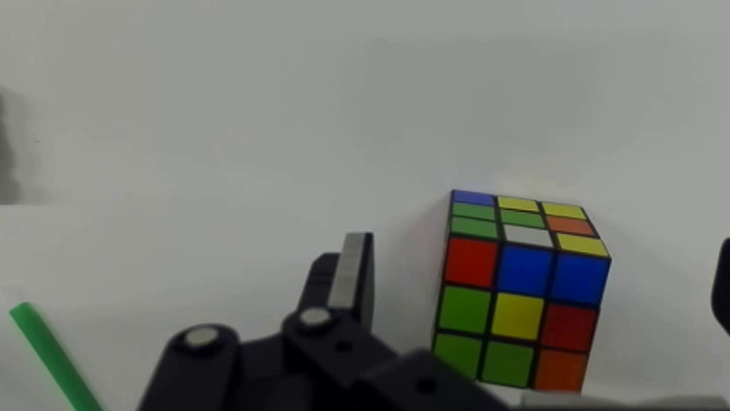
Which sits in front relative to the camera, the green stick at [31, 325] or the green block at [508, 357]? the green block
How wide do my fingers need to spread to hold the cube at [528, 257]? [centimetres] about 5.3 cm
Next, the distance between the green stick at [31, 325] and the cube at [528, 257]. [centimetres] about 23.0 cm
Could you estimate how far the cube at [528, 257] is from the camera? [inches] about 8.0 in
